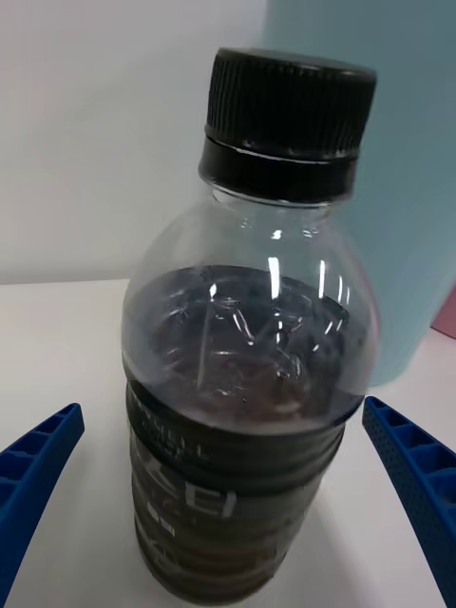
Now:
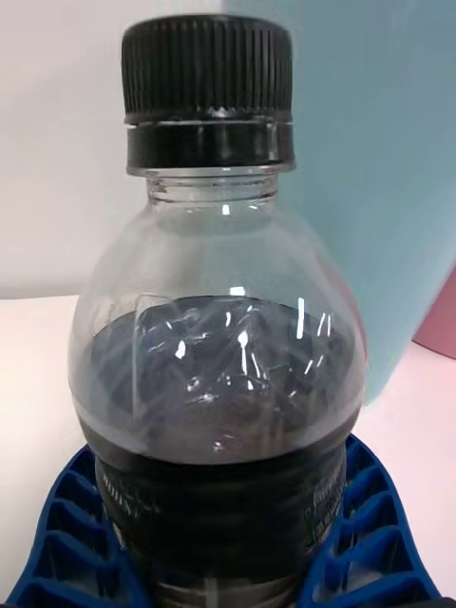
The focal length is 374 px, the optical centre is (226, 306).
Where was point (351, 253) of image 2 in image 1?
[378, 234]
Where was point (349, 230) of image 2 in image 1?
[376, 212]
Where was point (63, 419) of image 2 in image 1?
[109, 385]
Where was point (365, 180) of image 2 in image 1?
[393, 166]
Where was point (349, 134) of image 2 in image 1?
[379, 124]
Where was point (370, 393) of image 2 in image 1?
[392, 373]
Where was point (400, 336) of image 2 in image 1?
[422, 317]
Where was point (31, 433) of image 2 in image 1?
[82, 396]
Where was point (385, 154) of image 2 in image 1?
[412, 142]
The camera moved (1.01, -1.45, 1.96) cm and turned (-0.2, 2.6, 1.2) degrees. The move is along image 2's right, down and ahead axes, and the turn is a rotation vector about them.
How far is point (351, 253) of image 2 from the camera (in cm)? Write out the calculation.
Match in image 1: (378, 234)
Lens distortion: small
Without the rotation = (378, 234) rotated by (0.2, -2.6, -1.2) degrees = (357, 231)
Disparity in y = 231 − 253 = -22 px
Pixels from centre = 231 − 306 = -75 px
Depth = (focal length × move down − pixels from centre × move ahead) / disparity = (374 × (-1.45) − (-75) × 1.96) / (-22) = (-542.3 − (-147)) / (-22) = -395.3 / (-22) = 18.0 cm
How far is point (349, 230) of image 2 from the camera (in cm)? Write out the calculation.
Match in image 1: (376, 212)
Lens distortion: small
Without the rotation = (376, 212) rotated by (0.2, -2.6, -1.2) degrees = (355, 209)
Disparity in y = 209 − 230 = -21 px
Pixels from centre = 209 − 306 = -97 px
Depth = (focal length × move down − pixels from centre × move ahead) / disparity = (374 × (-1.45) − (-97) × 1.96) / (-21) = (-542.3 − (-190.12)) / (-21) = -352.18 / (-21) = 16.8 cm
